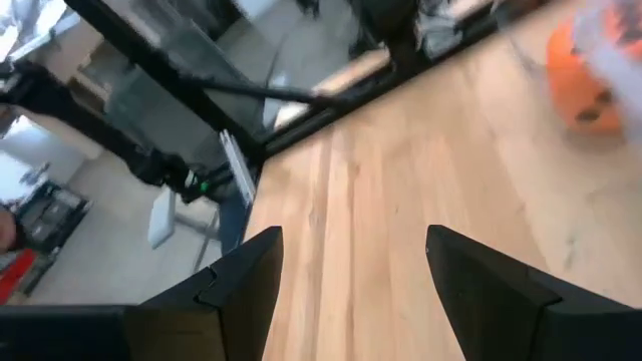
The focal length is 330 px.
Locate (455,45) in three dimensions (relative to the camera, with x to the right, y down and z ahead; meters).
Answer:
(0.210, -0.214, 0.502)

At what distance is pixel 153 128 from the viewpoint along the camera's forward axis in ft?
3.825

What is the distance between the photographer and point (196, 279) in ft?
0.221

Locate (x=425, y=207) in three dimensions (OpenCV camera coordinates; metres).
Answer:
(0.121, 0.029, 0.376)

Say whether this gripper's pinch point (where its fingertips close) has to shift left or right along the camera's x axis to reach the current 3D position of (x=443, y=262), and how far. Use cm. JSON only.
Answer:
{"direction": "right", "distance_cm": 2.4}

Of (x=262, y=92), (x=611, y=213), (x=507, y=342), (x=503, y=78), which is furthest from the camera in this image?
(x=262, y=92)

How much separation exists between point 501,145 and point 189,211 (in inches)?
45.51

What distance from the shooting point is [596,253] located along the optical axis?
0.812 ft

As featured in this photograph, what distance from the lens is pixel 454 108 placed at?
1.456 ft

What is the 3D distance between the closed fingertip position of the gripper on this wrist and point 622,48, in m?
0.188

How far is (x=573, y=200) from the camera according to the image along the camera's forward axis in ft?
0.921

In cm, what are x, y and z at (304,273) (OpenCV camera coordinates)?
(-2.3, 12.2, 43.5)

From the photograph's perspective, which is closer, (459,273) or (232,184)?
(459,273)

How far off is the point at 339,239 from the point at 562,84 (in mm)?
289

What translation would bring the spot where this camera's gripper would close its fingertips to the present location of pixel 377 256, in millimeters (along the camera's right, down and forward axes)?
(55, 67, 268)

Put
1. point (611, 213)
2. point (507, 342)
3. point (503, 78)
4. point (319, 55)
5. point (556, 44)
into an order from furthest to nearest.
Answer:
point (319, 55) > point (503, 78) > point (556, 44) > point (611, 213) > point (507, 342)

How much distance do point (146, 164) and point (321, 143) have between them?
1.381ft

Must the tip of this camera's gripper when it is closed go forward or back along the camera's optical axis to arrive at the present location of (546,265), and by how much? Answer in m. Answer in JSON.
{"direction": "forward", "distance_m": 0.154}

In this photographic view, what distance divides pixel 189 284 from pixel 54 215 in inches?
186.08

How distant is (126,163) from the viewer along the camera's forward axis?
0.741 m

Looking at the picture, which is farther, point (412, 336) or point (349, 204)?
point (349, 204)

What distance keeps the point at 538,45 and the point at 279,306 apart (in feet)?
1.574

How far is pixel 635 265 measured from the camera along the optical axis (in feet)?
0.754

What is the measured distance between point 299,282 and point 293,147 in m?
0.323

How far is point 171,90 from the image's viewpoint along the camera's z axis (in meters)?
0.581

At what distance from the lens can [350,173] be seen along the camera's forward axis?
502mm
